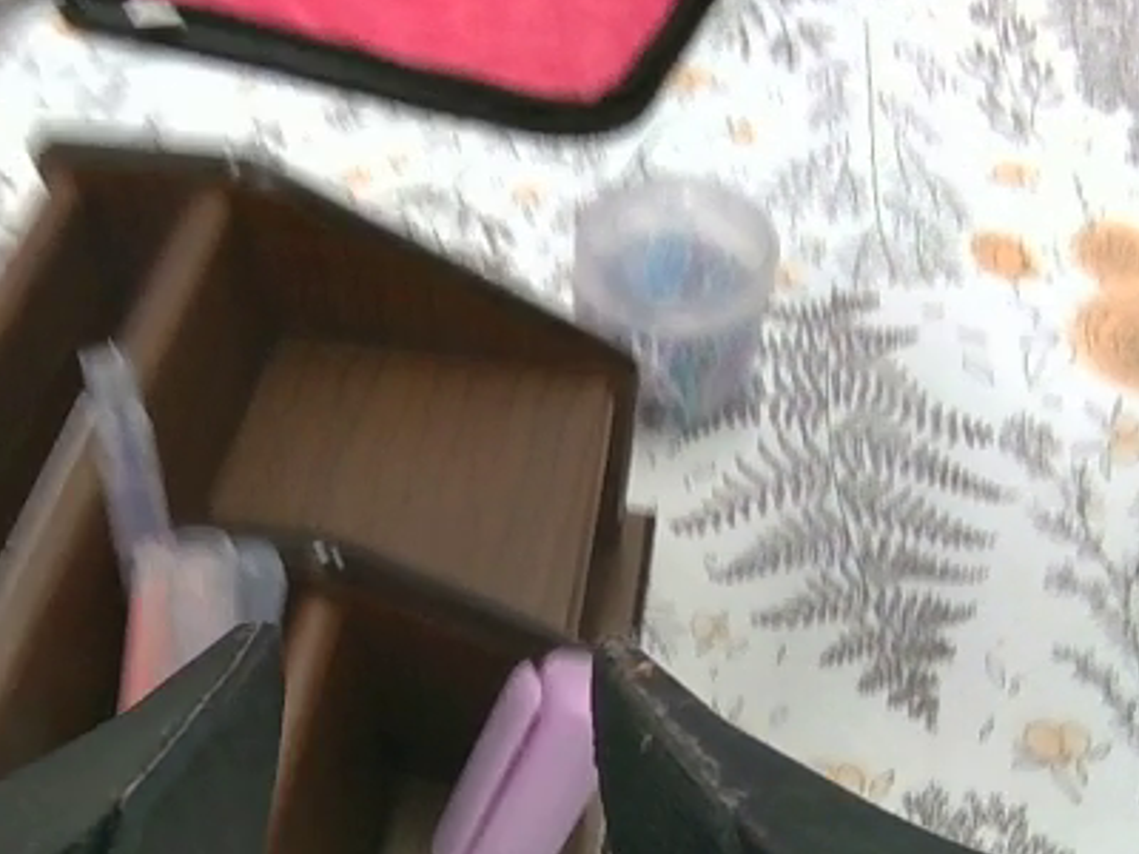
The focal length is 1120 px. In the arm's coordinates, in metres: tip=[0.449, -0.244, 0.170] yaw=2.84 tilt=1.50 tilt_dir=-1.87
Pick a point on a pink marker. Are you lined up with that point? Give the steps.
Pink marker: pixel (522, 798)
Going straight down, the gripper lands at: (461, 815)
Offset right in the image ≈ 0.010 m
Offset up in the image ≈ 0.000 m
Image right, in the arm's axes = (cos(yaw), sin(yaw)) = (cos(2.84), sin(2.84)) = (-0.955, 0.297)
Image up, in the arm's axes = (-sin(yaw), cos(yaw)) = (-0.297, -0.955)
Move = offset right * image right + offset up * image up = 0.010 * (-0.955, 0.297) + 0.000 * (-0.297, -0.955) = (-0.010, 0.003) m
Target = tip + move = (0.449, -0.244) + (-0.010, 0.003) = (0.439, -0.241) m
Length of the move = sqrt((-0.010)^2 + 0.003^2) = 0.010 m
Lined up (within 0.02 m)? 0.010 < 0.02, so yes
